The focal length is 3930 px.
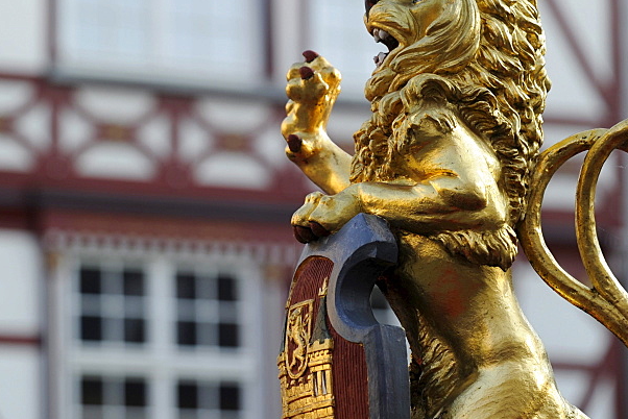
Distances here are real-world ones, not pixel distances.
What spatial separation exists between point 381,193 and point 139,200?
57.7 feet

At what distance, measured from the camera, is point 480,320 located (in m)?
7.82

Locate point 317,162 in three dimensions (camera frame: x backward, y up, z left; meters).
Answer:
(-8.65, 0.10, -0.01)

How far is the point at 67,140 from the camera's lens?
25.2m

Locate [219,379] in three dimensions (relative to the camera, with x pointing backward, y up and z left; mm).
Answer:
(-25337, -1099, 608)

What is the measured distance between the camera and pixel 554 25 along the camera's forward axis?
92.0 feet

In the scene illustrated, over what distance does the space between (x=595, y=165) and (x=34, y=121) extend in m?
17.2

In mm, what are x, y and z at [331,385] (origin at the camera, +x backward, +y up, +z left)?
(-7554, -338, -33)

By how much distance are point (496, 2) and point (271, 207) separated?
1778cm

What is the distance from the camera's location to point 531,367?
305 inches

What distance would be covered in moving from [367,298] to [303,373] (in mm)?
200

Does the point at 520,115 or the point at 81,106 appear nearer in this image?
the point at 520,115

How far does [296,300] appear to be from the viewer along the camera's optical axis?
7929mm

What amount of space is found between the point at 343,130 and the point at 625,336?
1841cm

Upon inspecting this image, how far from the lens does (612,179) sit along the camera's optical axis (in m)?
27.8

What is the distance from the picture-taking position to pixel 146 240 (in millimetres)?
25366

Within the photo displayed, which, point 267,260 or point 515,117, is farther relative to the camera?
point 267,260

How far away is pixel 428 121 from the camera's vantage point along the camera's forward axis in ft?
25.8

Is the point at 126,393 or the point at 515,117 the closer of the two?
the point at 515,117

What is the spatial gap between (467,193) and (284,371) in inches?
22.1

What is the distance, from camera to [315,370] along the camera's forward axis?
7660 mm
